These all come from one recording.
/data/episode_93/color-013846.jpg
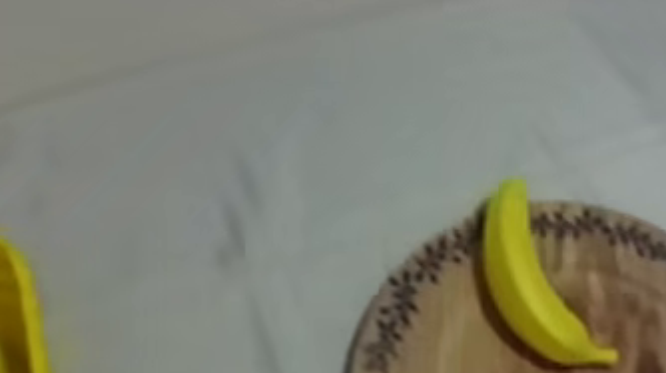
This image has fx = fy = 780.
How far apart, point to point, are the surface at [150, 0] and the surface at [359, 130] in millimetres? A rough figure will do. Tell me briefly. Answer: About 203 mm, straight-line.
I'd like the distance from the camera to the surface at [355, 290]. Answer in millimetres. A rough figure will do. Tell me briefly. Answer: Roughly 554 mm.
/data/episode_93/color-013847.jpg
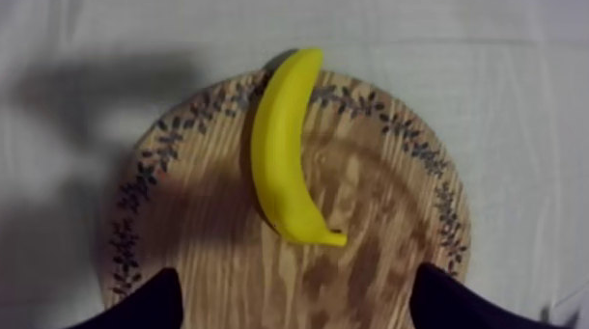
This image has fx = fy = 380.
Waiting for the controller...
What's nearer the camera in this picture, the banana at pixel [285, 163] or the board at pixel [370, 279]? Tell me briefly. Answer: The banana, by the look of it.
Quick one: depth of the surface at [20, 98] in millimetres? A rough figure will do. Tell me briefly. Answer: 260 mm.
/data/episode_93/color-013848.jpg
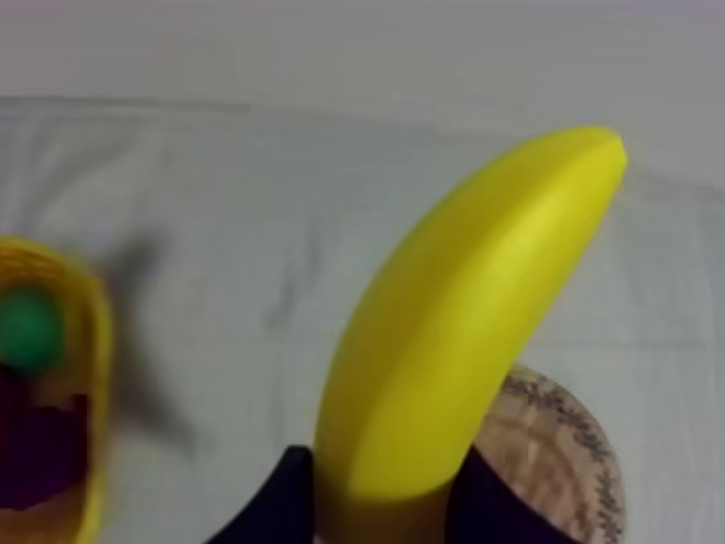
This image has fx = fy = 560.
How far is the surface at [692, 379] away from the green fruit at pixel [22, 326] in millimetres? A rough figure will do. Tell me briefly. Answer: Around 692 mm, point to point.
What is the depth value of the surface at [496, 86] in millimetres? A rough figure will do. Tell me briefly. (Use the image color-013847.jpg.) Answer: Somewhere near 365 mm.
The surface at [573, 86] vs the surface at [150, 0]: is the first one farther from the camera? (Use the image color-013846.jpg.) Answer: Yep
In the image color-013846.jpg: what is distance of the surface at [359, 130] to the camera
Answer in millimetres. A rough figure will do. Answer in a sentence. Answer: I'd estimate 646 mm.
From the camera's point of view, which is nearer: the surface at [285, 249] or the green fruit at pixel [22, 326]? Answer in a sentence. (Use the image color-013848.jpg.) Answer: The closer one is the green fruit at pixel [22, 326].
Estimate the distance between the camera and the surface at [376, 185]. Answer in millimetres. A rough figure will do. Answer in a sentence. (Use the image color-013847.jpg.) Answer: The camera is 326 mm from the surface at [376, 185].
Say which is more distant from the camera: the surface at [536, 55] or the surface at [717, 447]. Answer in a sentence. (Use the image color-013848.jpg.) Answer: The farther one is the surface at [717, 447].
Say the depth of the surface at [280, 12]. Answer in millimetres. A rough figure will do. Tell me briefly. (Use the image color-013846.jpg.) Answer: Roughly 643 mm.
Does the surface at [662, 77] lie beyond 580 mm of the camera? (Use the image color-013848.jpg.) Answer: Nope
